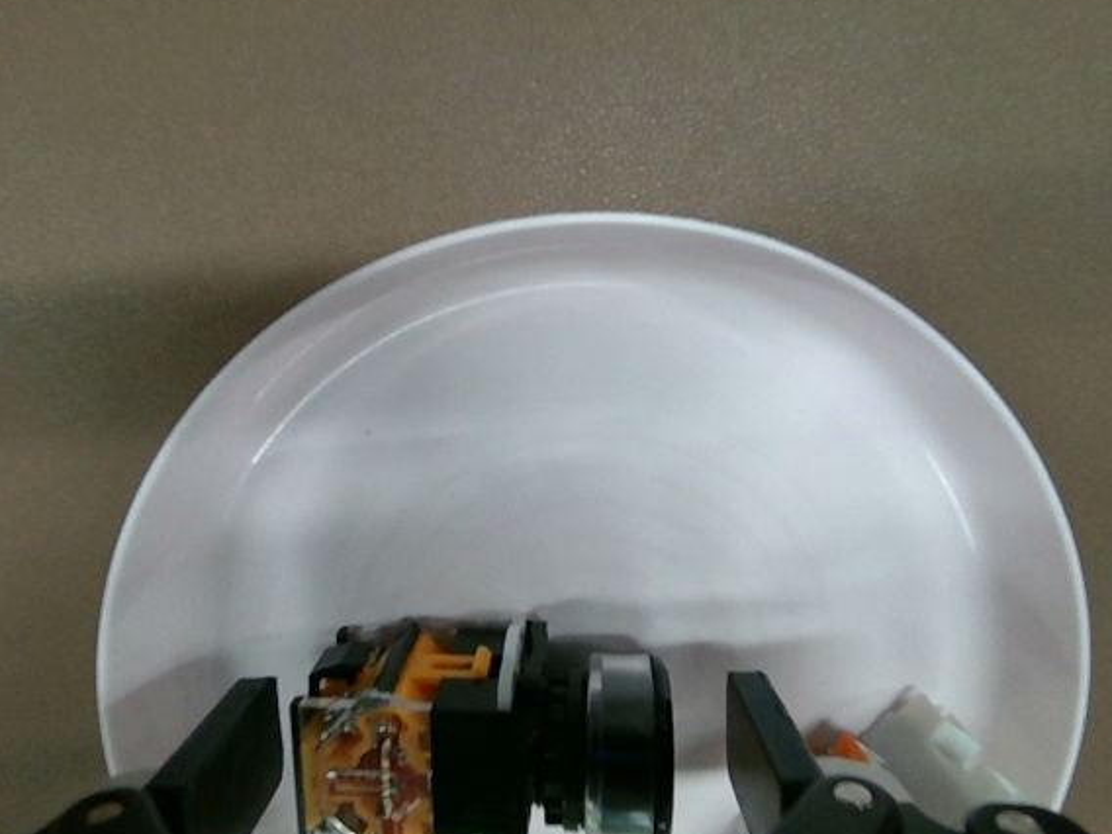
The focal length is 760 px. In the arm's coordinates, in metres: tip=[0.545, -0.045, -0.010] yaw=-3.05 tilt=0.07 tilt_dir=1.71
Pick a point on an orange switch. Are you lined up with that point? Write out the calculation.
Orange switch: at (449, 744)
Going straight down, the gripper lands at: (502, 688)
Gap right in the image ≈ -0.007 m
Gap up in the image ≈ 0.009 m (measured in the arm's xy plane; from this camera angle, the point appears below the landing spot)
Image right, in the arm's axes = (cos(yaw), sin(yaw)) = (cos(-3.05), sin(-3.05)) = (-0.996, -0.091)
Image up, in the arm's axes = (-sin(yaw), cos(yaw)) = (0.091, -0.996)
Move = gap right × image right + gap up × image up = -0.007 × (-0.996, -0.091) + 0.009 × (0.091, -0.996) = (0.008, -0.008) m
Target = tip + move = (0.545, -0.045) + (0.008, -0.008) = (0.553, -0.053) m
Distance to move = √(0.008² + (-0.008)²) = 0.011 m
Lined up (within 0.02 m)? 0.011 < 0.02, so yes
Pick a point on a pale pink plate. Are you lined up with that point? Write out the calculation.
Pale pink plate: at (609, 429)
Going straight down, the gripper lands at: (502, 688)
Gap right in the image ≈ 0.022 m
Gap up in the image ≈ 0.058 m
Image right, in the arm's axes = (cos(yaw), sin(yaw)) = (cos(-3.05), sin(-3.05)) = (-0.996, -0.091)
Image up, in the arm's axes = (-sin(yaw), cos(yaw)) = (0.091, -0.996)
Move = gap right × image right + gap up × image up = 0.022 × (-0.996, -0.091) + 0.058 × (0.091, -0.996) = (-0.017, -0.060) m
Target = tip + move = (0.545, -0.045) + (-0.017, -0.060) = (0.528, -0.105) m
Distance to move = √((-0.017)² + (-0.060)²) = 0.062 m
Lined up (within 0.02 m)? 0.062 ≥ 0.02, so no
